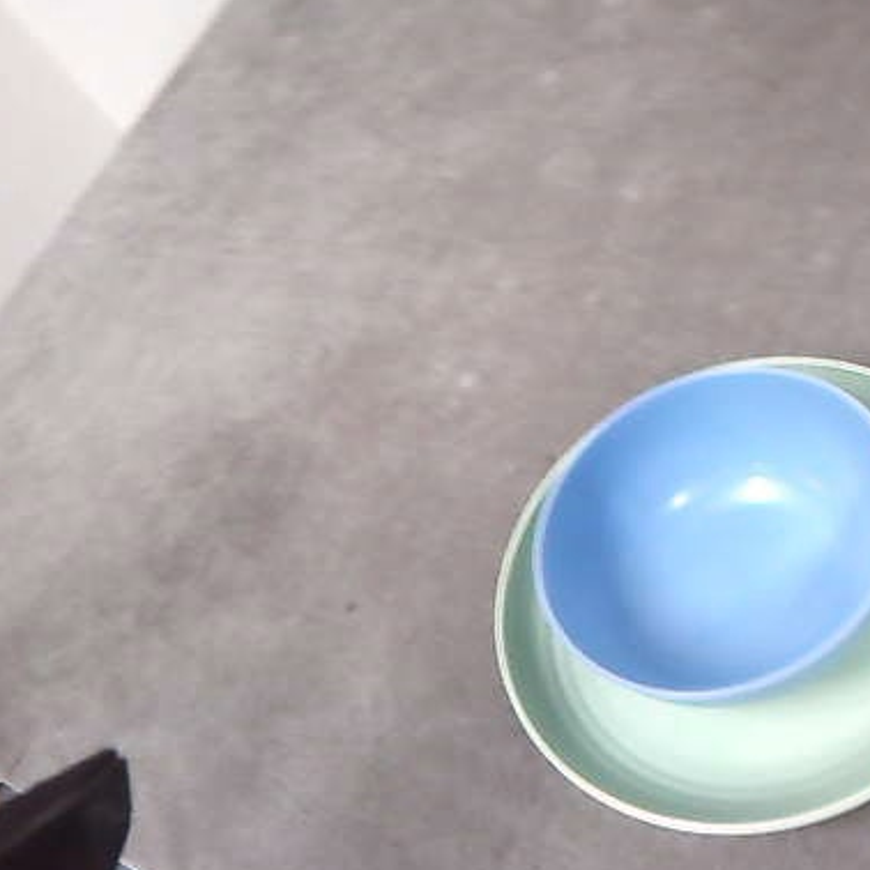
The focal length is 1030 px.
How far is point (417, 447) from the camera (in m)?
0.536
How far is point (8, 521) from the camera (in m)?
0.663
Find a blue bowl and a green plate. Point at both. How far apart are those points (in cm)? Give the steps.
Blue bowl: at (723, 523), depth ≈ 43.6 cm
Green plate: at (790, 758), depth ≈ 37.3 cm
Gap across the image ≈ 8.5 cm
Depth gap = 43.6 - 37.3 = 6.3 cm
Total distance = sqrt(gap across the image^2 + depth gap^2) = sqrt(8.5^2 + 6.3^2) = 10.6 cm
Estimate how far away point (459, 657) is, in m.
0.461
